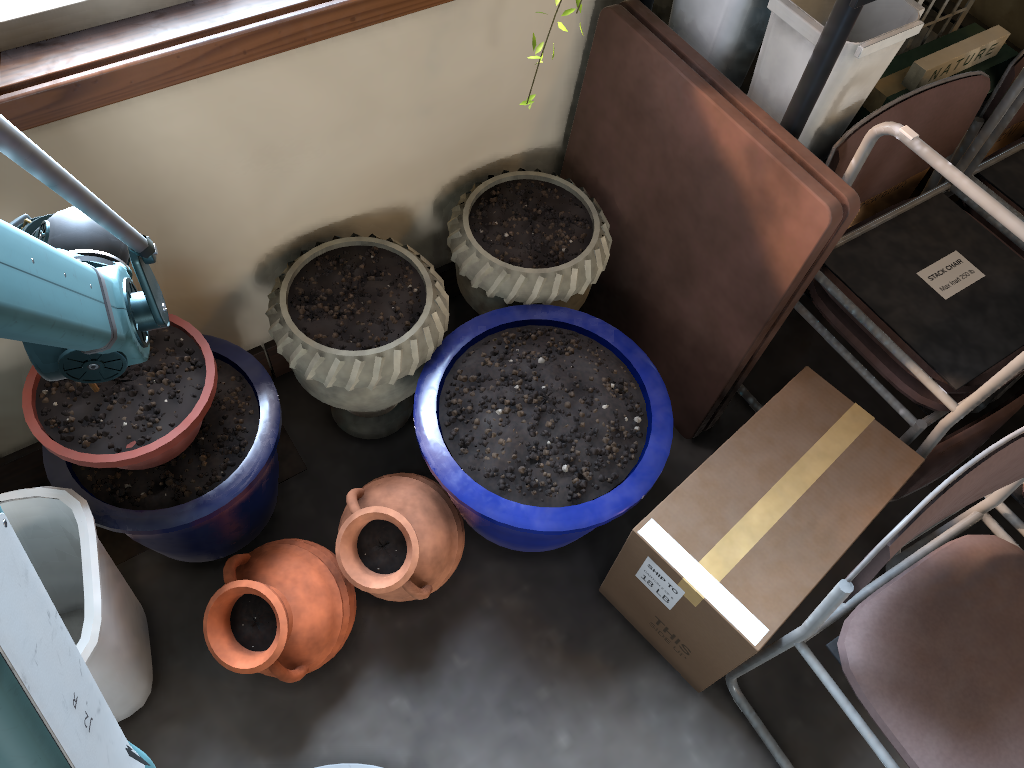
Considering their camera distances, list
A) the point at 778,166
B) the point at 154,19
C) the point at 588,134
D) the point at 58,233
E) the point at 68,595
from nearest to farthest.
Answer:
the point at 58,233 < the point at 154,19 < the point at 778,166 < the point at 68,595 < the point at 588,134

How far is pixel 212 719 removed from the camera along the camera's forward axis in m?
1.531

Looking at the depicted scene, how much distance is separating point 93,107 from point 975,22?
2031 mm

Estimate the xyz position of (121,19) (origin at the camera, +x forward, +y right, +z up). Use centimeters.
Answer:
(119.1, -58.9, 55.0)

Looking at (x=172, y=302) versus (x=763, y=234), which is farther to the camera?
(x=172, y=302)

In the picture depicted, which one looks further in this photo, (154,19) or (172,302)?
(172,302)

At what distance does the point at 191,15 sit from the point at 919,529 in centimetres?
132.5

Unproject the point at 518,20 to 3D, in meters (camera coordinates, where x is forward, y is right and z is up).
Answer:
(1.538, 0.013, 0.708)

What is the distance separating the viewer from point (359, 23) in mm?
1325

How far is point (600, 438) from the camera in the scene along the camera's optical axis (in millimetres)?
1498

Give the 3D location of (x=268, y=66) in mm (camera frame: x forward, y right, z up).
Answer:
(1308, -404, 526)

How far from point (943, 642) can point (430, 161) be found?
4.351 feet

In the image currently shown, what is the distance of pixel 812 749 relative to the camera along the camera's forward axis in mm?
1590

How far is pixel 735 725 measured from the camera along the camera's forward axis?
1.602m

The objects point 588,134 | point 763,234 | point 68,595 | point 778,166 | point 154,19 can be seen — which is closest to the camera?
point 154,19

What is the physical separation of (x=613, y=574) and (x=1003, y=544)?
0.706 metres

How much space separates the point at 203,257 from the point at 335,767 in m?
1.001

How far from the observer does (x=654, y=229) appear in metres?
1.717

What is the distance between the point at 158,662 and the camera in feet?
5.177

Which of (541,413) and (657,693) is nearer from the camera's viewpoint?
(541,413)

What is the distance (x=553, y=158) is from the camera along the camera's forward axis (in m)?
1.937

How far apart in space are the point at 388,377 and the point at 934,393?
1.039 metres

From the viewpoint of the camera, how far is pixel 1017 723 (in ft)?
4.044
